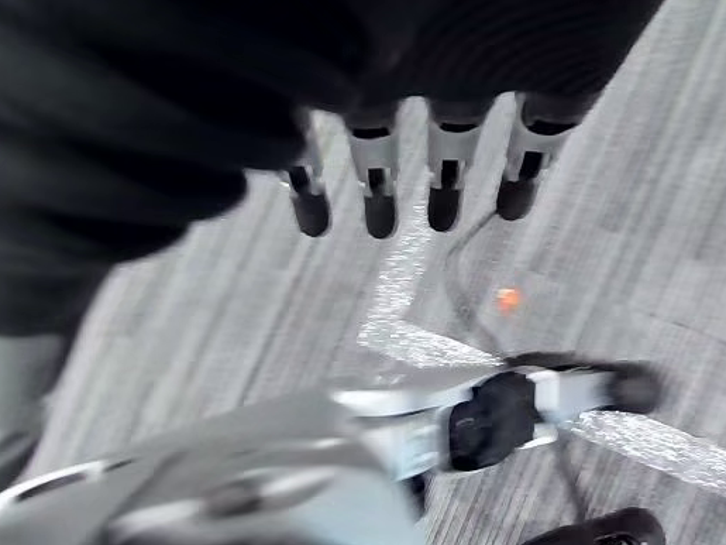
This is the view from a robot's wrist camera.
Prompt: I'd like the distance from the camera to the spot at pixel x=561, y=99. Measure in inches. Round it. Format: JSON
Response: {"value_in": 4}

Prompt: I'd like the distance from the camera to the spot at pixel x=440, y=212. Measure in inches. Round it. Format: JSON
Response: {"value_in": 7}

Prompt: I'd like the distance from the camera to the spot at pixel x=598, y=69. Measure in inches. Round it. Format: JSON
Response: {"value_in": 3}

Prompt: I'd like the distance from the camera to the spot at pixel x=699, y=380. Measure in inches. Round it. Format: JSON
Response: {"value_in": 20}

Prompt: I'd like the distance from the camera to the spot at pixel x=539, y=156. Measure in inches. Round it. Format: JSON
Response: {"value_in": 5}

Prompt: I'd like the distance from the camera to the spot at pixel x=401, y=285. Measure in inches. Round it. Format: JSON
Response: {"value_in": 25}

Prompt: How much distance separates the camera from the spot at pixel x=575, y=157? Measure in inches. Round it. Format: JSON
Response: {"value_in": 24}

